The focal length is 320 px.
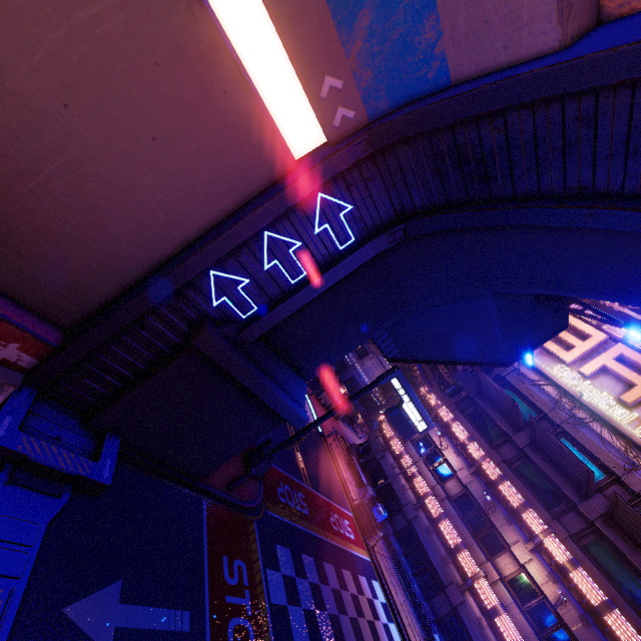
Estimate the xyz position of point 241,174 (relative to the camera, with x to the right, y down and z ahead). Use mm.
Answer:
(-1626, -3014, 6629)

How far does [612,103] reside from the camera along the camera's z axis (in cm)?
416

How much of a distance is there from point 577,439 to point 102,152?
28.2m

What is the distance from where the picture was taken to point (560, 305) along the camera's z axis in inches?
394

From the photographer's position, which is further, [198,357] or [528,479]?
[528,479]

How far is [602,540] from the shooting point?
18203mm

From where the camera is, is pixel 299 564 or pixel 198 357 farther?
pixel 299 564

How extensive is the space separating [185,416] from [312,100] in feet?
25.5

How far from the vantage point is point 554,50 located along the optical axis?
4273 millimetres

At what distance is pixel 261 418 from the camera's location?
929 cm

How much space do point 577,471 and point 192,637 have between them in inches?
833

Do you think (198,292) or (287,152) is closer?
(287,152)

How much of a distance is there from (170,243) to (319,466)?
18.5 m

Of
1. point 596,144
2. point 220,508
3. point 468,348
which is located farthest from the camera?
point 468,348

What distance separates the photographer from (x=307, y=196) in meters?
6.77

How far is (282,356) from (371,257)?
11.7ft

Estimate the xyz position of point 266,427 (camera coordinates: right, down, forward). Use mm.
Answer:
(-1599, 3183, 9562)

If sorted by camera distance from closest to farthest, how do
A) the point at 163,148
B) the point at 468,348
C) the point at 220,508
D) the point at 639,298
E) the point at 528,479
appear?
the point at 163,148 → the point at 639,298 → the point at 220,508 → the point at 468,348 → the point at 528,479

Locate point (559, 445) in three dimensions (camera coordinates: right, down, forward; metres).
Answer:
(13.72, 7.16, 18.41)

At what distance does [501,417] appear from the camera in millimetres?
24406

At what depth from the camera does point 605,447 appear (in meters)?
19.9

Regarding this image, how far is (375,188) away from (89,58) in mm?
5335

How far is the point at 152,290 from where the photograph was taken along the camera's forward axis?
654cm
